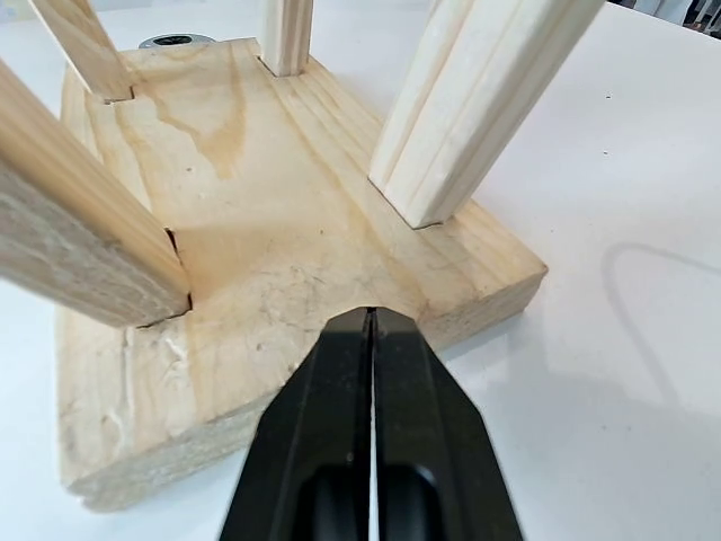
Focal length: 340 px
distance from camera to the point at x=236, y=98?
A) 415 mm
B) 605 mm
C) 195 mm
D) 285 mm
C

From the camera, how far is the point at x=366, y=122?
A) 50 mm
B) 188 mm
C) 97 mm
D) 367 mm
B

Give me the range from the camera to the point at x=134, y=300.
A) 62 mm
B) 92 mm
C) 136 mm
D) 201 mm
B

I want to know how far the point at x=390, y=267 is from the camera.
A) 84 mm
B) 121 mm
B

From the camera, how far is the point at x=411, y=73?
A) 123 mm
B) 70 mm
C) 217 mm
A

